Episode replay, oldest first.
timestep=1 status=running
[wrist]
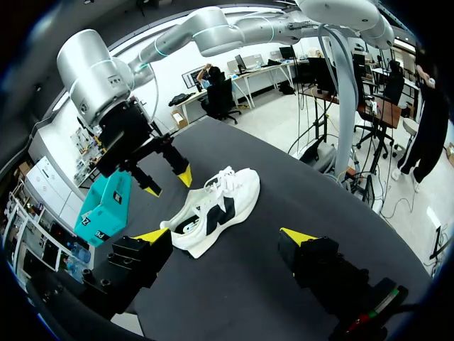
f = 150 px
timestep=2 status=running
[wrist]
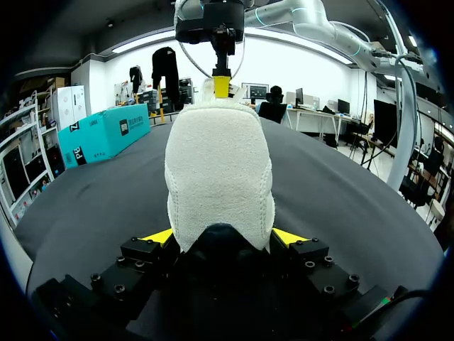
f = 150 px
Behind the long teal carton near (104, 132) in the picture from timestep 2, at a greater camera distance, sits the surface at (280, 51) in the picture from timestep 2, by 213.3 cm.
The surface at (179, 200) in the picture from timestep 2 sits 7.6 cm from the camera.
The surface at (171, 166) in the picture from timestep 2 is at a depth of 7.6 cm.
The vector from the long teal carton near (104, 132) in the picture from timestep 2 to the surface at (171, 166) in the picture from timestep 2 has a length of 43.5 cm.
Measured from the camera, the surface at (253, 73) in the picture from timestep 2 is 268.7 cm away.
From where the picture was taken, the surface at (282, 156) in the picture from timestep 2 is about 31.8 cm away.
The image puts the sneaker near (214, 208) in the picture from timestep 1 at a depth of 33.0 cm.
